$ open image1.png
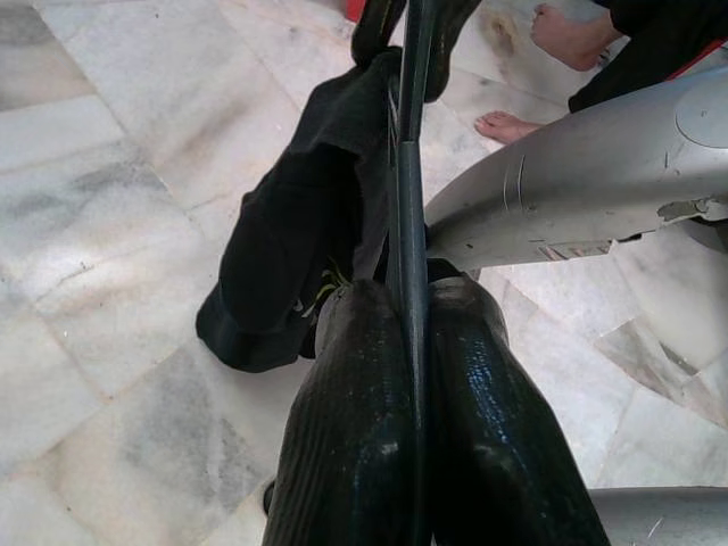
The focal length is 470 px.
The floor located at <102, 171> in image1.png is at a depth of 82.2 cm.
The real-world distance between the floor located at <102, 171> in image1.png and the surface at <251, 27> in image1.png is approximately 47.6 cm.
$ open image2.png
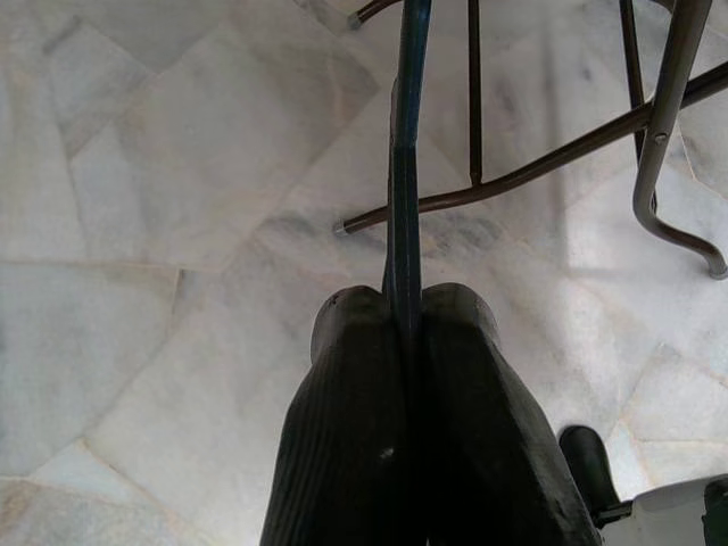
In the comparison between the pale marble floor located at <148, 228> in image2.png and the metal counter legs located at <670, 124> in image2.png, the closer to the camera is the metal counter legs.
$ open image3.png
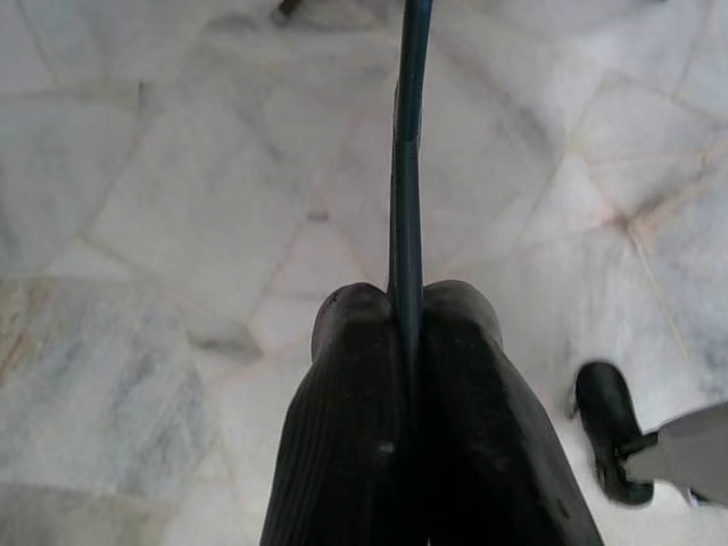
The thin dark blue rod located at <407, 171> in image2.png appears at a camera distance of 8.8 cm.
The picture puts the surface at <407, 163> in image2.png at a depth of 8.8 cm.
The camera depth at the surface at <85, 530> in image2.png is 62.9 cm.
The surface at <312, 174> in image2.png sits 77.3 cm from the camera.
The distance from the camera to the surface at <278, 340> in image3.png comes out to 68.7 cm.
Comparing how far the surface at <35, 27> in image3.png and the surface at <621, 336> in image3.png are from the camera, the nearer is the surface at <621, 336> in image3.png.
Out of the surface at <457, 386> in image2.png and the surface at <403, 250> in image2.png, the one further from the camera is the surface at <403, 250> in image2.png.
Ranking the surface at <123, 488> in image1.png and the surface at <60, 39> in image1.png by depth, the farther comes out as the surface at <60, 39> in image1.png.
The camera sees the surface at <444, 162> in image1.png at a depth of 104.3 cm.
